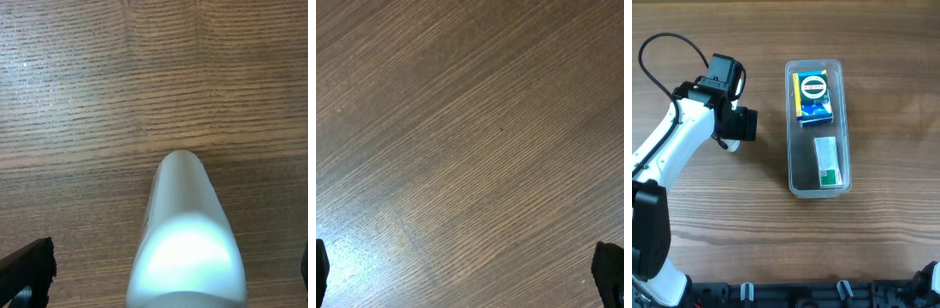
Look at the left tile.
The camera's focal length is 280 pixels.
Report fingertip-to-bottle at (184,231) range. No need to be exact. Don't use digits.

Three centimetres

